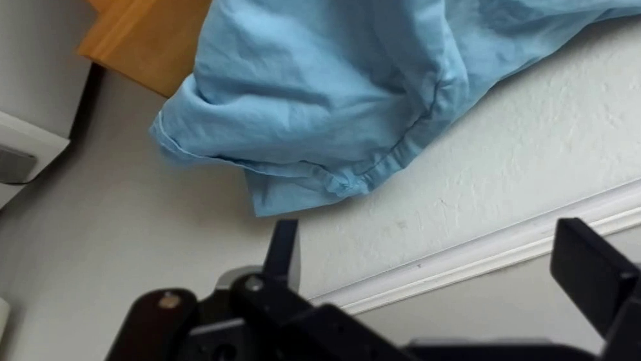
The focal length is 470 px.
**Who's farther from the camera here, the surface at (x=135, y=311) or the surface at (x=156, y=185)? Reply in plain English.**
The surface at (x=156, y=185) is further away.

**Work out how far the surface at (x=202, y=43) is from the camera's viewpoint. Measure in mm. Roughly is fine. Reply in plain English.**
About 290 mm.

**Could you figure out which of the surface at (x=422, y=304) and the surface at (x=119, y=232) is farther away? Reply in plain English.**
My answer is the surface at (x=119, y=232).

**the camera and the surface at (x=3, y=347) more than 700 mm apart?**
yes

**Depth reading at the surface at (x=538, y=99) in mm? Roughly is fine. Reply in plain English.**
Close to 364 mm.

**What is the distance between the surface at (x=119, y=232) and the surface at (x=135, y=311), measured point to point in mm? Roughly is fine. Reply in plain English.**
Close to 818 mm.

